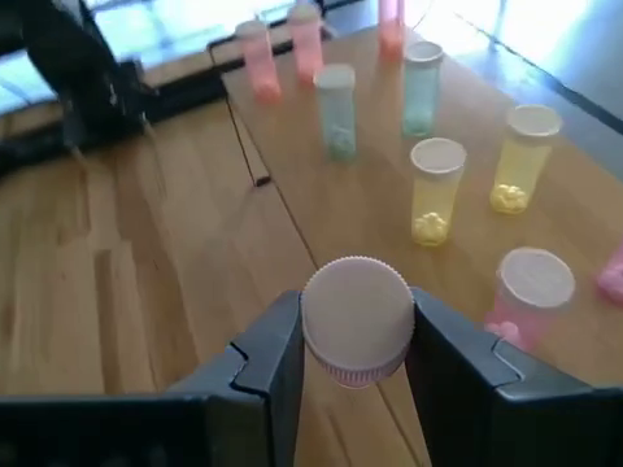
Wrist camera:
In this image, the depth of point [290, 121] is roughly 14 inches.
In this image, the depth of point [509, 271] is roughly 7 inches.
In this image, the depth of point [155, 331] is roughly 16 inches.
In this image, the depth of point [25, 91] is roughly 30 inches.
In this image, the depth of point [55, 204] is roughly 22 inches.
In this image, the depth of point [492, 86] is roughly 14 inches.
